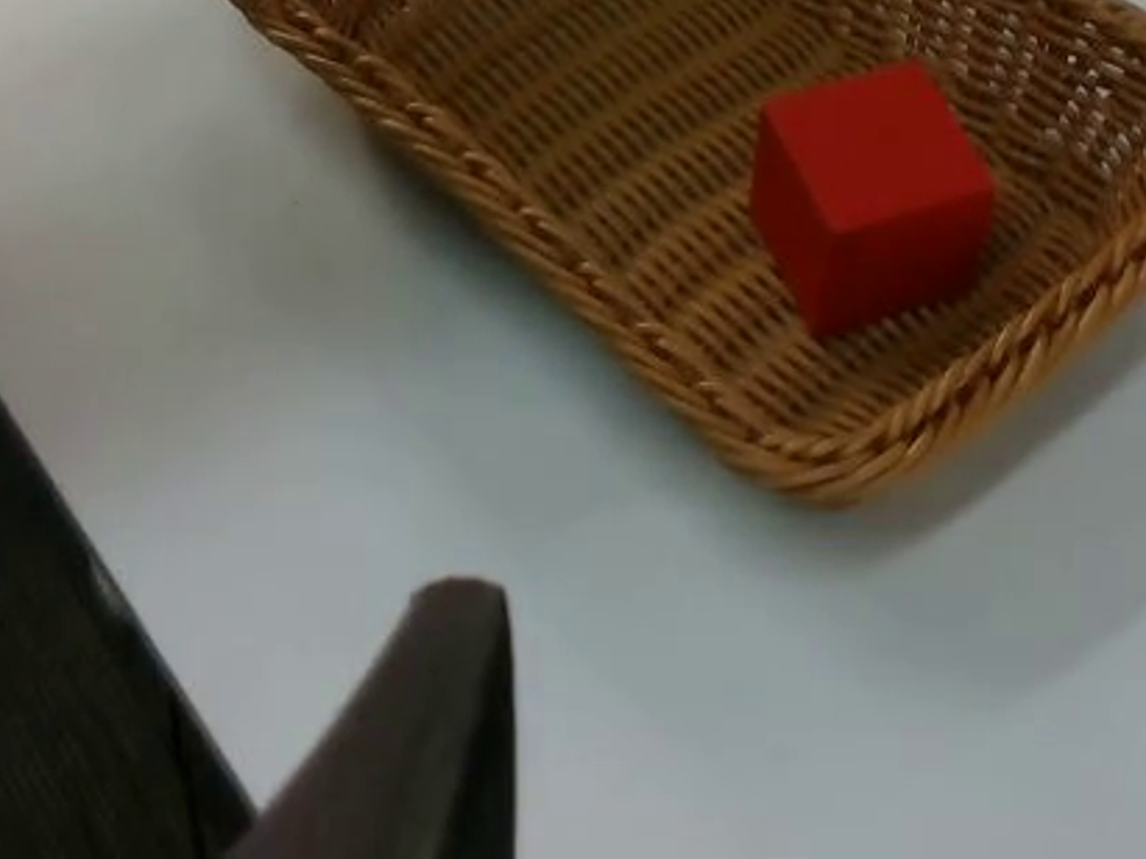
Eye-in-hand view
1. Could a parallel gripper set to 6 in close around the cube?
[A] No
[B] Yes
B
